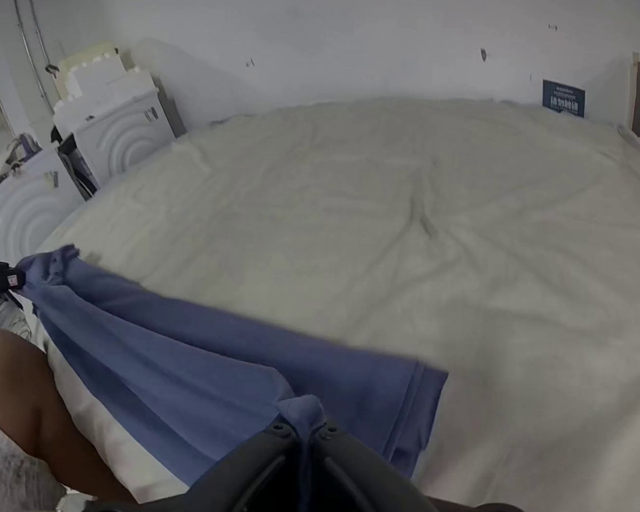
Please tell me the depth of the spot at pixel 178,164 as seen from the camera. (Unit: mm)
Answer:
712 millimeters
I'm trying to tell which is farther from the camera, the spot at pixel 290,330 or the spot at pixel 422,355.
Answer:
the spot at pixel 290,330
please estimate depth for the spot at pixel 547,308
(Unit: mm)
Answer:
163 millimeters
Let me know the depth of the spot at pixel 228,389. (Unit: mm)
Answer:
149 millimeters
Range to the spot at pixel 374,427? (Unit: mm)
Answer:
131 millimeters
